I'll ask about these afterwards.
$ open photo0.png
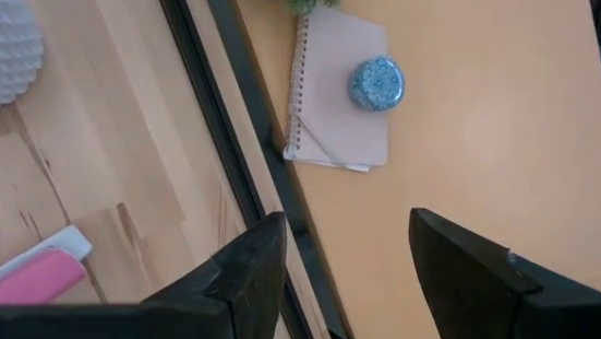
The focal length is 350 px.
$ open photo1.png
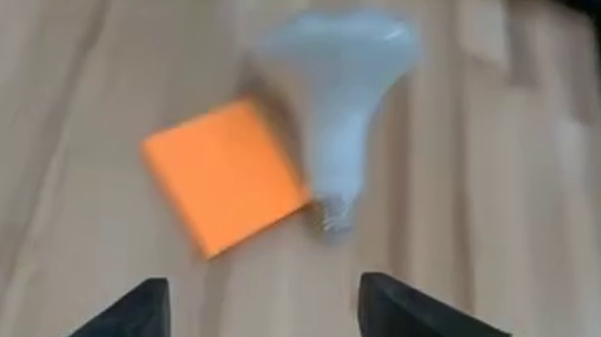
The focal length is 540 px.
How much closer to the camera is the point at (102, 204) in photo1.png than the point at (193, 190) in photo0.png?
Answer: 75 mm
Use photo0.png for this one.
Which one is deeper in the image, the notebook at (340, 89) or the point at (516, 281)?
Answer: the notebook at (340, 89)
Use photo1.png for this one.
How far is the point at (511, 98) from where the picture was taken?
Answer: 450 mm
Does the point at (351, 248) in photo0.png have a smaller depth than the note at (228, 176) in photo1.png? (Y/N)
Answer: N
